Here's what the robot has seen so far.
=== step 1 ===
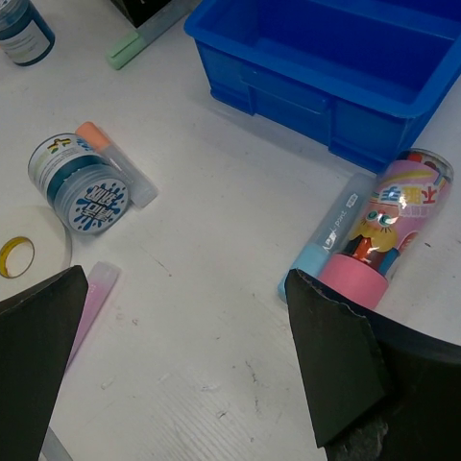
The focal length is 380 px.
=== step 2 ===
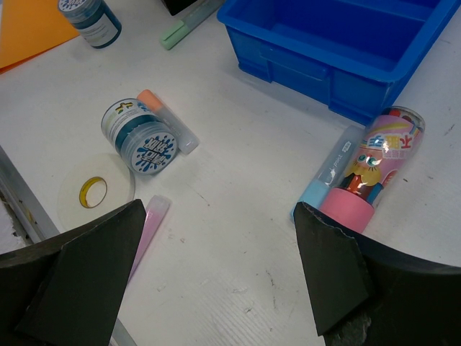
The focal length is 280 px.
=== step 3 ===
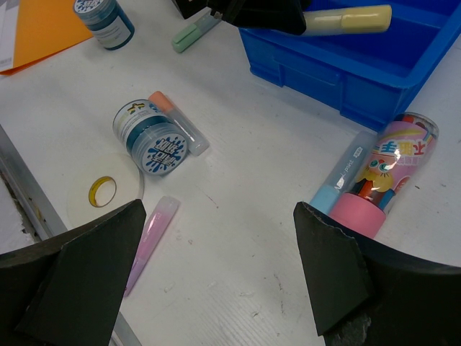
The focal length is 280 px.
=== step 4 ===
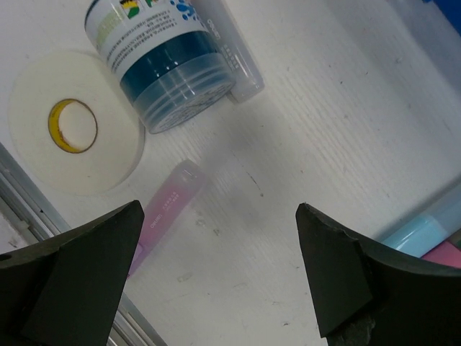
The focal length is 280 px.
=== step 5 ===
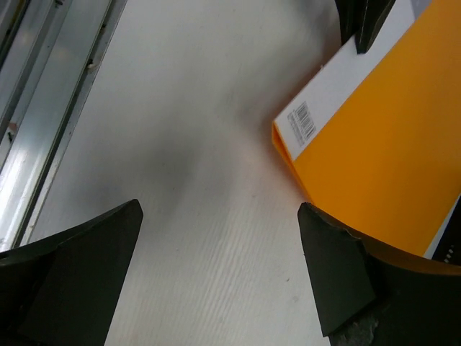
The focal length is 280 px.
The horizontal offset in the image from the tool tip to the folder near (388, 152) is 17 centimeters right.
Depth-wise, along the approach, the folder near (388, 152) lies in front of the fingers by 12 centimeters.
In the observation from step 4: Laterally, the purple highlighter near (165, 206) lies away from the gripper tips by 5 centimeters left.
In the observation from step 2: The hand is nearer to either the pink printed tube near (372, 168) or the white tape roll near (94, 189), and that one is the pink printed tube.
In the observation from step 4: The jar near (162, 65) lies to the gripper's left.
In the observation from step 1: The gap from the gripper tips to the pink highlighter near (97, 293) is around 20 centimeters.
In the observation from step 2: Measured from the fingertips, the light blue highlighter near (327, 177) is 16 centimeters away.
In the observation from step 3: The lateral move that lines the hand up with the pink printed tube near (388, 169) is 14 centimeters right.
